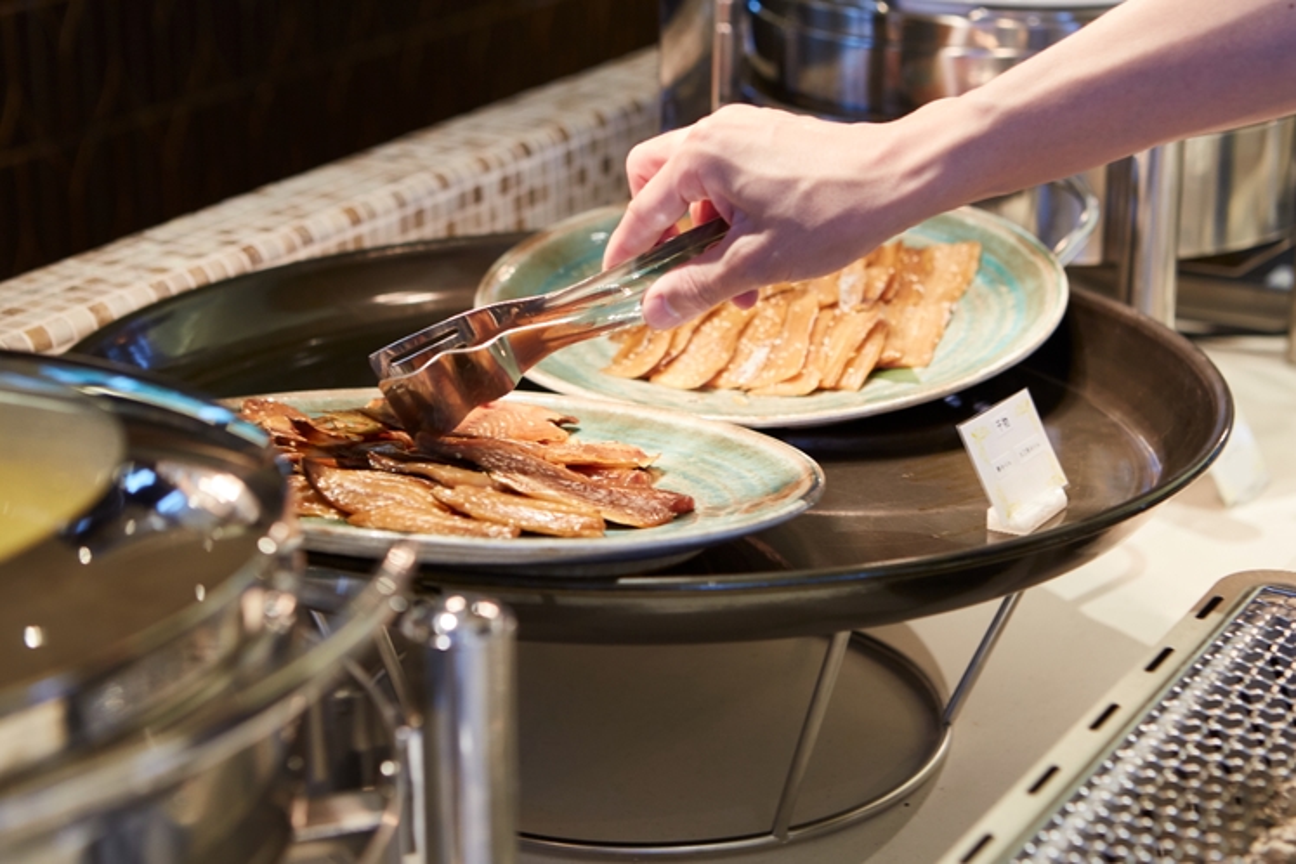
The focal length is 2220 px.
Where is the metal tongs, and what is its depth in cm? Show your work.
Position in the image: (516, 337)
Edge pixels: (387, 399), (727, 229)
Size in pixels = √((727 − 387)² + (399 − 229)²) = 380 px
Real size ≈ 18.0 cm
Depth = focal length × real size ÷ size in pixels = 2220 × 18.0 ÷ 380 = 105.2 cm
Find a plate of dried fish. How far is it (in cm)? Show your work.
Position in the image: (812, 323)
Edge pixels: (479, 302), (1062, 313)
Size in pixels = √((1062 − 479)² + (313 − 302)²) = 583 px
Real size ≈ 32.3 cm
Depth = focal length × real size ÷ size in pixels = 2220 × 32.3 ÷ 583 = 123.0 cm
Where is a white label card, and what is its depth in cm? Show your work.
Position in the image: (1015, 465)
Edge pixels: (998, 405), (1033, 530)
Size in pixels = √((1033 − 998)² + (530 − 405)²) = 130 px
Real size ≈ 6.1 cm
Depth = focal length × real size ÷ size in pixels = 2220 × 6.1 ÷ 130 = 104.2 cm
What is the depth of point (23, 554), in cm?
73.8
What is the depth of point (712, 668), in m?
1.261
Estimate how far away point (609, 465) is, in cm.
104.6
